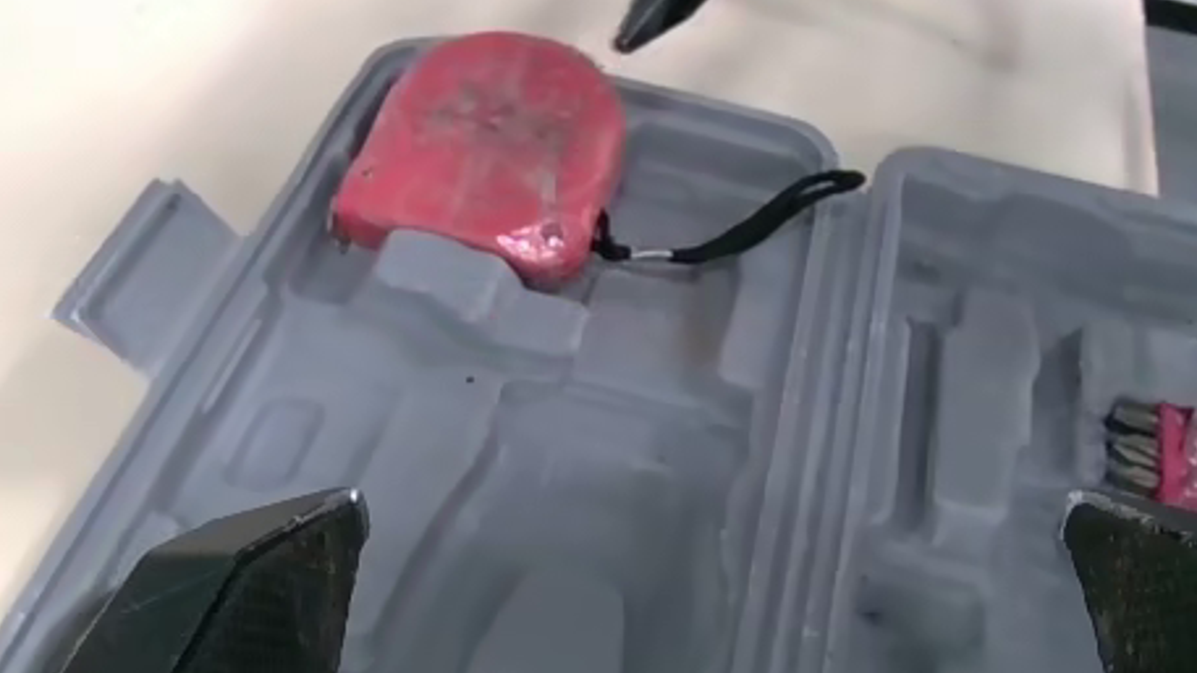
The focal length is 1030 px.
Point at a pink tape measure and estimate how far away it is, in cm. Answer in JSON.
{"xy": [485, 137], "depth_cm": 24.3}
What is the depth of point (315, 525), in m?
0.089
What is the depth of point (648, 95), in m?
0.259
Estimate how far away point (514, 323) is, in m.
0.224
